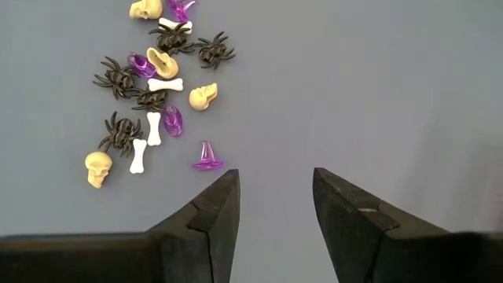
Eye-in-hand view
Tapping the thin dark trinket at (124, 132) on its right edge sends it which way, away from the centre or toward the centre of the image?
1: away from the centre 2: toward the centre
1: away from the centre
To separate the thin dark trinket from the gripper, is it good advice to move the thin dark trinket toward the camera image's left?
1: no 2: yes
2: yes
